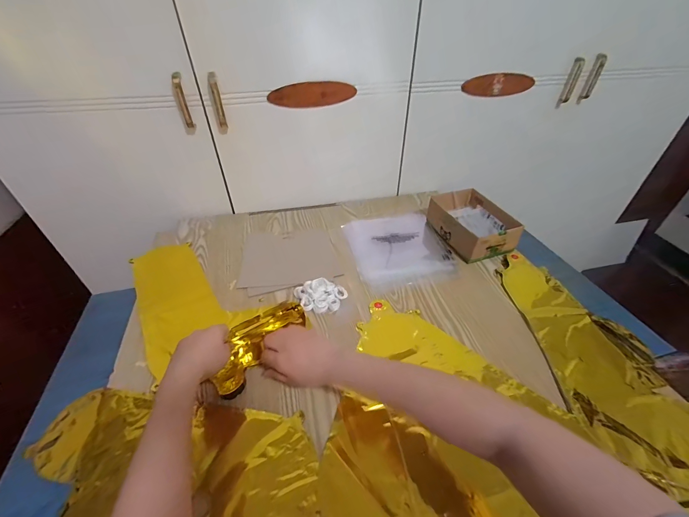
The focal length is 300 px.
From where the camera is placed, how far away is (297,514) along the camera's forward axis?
0.338 meters

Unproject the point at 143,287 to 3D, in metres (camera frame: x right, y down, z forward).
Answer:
(-0.381, 0.055, 0.574)

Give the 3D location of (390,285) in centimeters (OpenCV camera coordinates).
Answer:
(9.3, 5.5, 61.2)

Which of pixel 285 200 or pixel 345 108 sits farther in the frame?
pixel 285 200

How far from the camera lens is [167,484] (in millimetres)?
251

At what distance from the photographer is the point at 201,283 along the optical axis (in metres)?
0.599

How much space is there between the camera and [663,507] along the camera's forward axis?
0.196 metres

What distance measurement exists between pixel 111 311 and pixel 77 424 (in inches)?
8.24

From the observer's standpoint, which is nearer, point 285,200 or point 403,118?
point 403,118

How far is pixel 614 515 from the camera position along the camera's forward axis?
20.3cm

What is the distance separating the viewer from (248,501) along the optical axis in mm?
349

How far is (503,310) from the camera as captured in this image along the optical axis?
1.820ft

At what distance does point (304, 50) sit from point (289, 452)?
2.451 feet

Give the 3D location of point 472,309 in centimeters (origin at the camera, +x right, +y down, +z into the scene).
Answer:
(23.5, 9.4, 55.5)

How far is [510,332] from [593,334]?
0.117 metres

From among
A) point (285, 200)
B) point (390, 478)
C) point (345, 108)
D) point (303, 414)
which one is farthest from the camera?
point (285, 200)

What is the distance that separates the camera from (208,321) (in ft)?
1.740

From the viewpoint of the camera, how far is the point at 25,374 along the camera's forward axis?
75.1 centimetres

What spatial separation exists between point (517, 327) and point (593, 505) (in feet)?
1.118

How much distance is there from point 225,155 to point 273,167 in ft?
0.414

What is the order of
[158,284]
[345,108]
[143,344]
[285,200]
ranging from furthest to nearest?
1. [285,200]
2. [345,108]
3. [158,284]
4. [143,344]

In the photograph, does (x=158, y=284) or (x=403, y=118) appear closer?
(x=158, y=284)

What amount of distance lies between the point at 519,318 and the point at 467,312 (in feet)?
0.292
